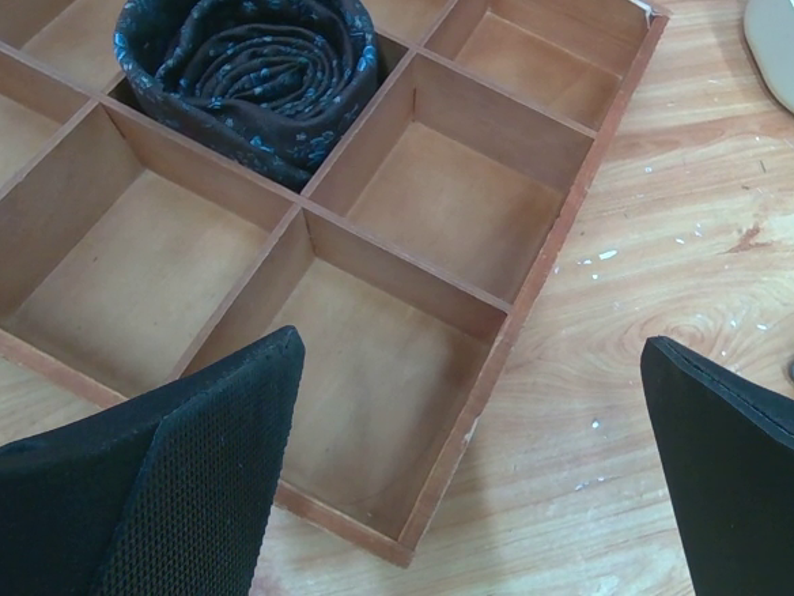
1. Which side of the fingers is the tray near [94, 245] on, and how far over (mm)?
154 to the left
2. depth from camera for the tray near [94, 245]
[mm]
235
